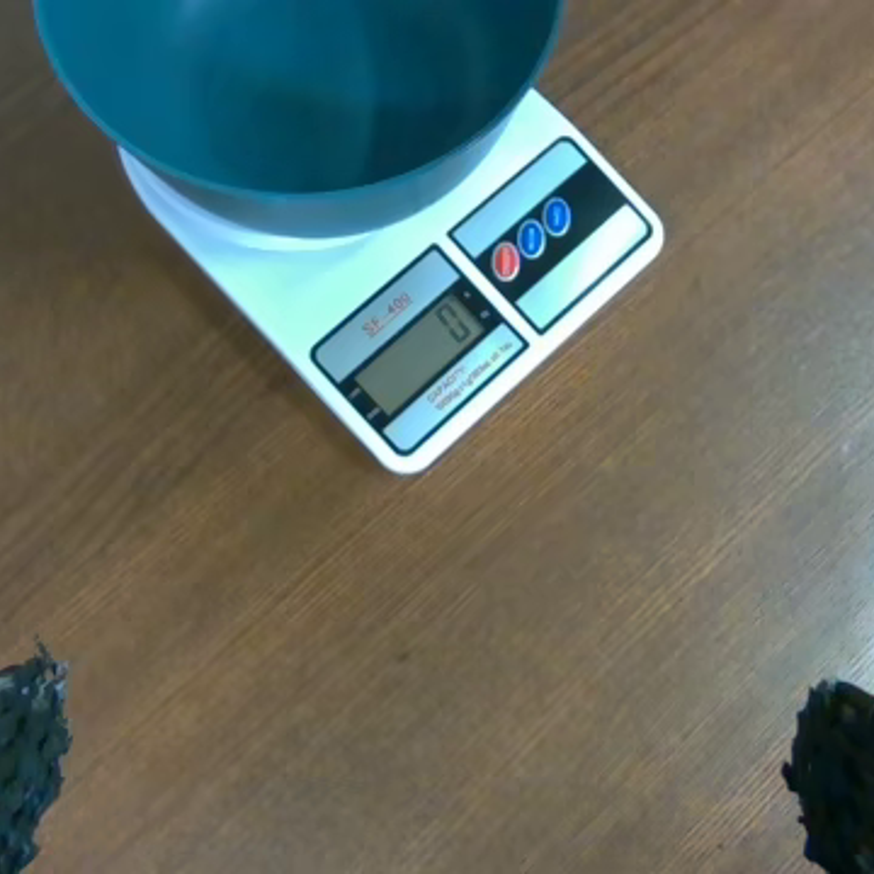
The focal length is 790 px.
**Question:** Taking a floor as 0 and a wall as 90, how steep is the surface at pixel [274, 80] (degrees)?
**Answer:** About 4 deg.

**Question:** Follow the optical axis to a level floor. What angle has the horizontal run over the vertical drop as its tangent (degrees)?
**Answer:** About 13 deg.

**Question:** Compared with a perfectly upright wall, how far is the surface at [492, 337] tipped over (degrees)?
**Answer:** About 82 deg.

